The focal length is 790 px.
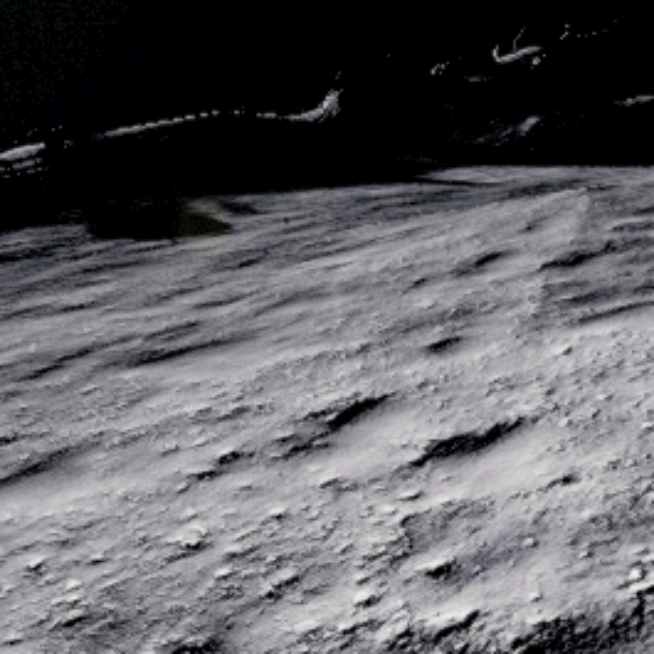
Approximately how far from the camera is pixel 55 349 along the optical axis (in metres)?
8.59

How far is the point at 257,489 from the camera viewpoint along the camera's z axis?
13.7 feet

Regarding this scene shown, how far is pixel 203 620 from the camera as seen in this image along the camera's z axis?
305cm

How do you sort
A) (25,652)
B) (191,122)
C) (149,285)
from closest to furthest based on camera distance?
(25,652), (149,285), (191,122)

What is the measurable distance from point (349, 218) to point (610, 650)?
12150 mm

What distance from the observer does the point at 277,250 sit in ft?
40.0

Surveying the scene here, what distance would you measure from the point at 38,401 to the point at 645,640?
5842mm

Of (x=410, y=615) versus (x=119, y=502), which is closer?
(x=410, y=615)

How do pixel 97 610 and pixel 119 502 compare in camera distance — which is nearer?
pixel 97 610

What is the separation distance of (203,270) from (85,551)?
796 centimetres

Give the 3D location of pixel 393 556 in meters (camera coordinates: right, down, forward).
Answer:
(0.27, 0.95, 3.21)

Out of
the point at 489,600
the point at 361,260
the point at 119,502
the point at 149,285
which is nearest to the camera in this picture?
the point at 489,600

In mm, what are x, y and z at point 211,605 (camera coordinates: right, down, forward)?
(-471, 1136, 3145)

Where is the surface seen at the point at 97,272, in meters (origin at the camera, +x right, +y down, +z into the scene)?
(-3.65, -0.83, 12.57)

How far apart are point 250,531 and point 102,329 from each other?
5925 mm

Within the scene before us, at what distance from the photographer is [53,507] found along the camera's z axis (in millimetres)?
4557

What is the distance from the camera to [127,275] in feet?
39.7

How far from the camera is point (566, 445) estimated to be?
12.5 feet

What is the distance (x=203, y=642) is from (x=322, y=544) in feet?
2.40

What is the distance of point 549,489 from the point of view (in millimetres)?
3420

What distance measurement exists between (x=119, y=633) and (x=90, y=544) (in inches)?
37.3

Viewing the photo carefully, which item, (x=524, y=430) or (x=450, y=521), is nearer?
(x=450, y=521)

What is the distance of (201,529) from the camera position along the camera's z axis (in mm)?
3853
